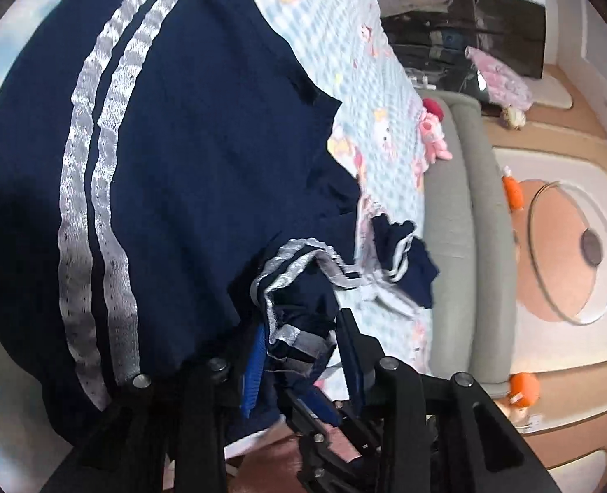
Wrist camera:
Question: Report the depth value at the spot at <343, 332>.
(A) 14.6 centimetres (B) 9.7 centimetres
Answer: (B)

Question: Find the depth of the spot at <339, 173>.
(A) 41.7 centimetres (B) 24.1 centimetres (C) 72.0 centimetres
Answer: (B)

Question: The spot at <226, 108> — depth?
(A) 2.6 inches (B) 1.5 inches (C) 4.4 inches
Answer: (C)

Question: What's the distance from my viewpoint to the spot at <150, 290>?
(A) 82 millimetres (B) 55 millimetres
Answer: (A)

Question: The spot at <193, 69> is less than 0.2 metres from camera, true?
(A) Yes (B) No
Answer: (A)

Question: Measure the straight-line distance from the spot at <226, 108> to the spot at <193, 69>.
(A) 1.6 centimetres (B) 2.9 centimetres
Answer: (B)

